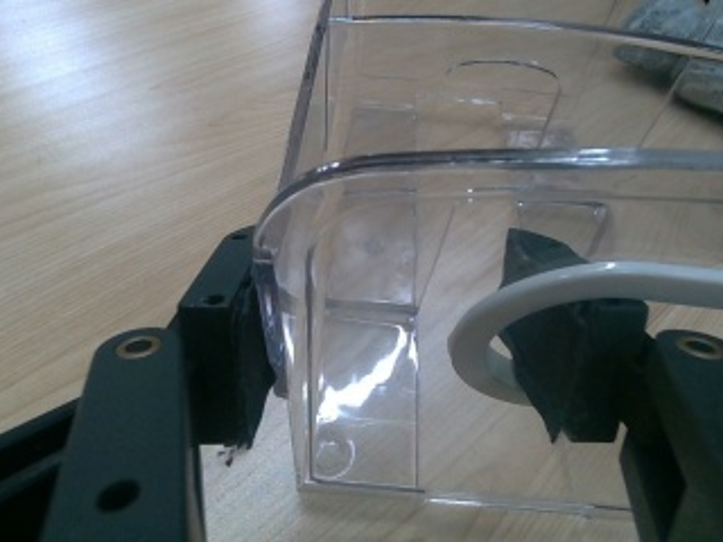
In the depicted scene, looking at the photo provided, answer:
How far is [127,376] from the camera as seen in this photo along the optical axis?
67mm

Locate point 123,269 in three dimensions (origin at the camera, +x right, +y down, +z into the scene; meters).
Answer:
(-0.108, 0.000, 0.220)

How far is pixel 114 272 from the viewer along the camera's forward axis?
21.9 cm

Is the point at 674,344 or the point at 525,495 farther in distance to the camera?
the point at 525,495

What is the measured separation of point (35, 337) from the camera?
0.643 feet

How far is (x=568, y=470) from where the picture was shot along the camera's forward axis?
178 millimetres

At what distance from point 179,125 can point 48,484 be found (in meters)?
0.260

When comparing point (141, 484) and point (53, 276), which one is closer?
point (141, 484)

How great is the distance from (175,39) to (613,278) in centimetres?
36.7

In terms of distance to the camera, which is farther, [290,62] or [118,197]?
[290,62]

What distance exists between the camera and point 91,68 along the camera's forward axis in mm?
318

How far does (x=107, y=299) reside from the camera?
0.210 metres

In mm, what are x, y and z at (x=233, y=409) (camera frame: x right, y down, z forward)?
(-21, 23, 81)

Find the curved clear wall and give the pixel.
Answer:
(389, 226)

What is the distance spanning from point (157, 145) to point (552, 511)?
26.1 centimetres

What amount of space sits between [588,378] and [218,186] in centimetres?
22.2

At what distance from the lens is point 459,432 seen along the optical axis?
184 mm

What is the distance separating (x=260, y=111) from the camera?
303mm
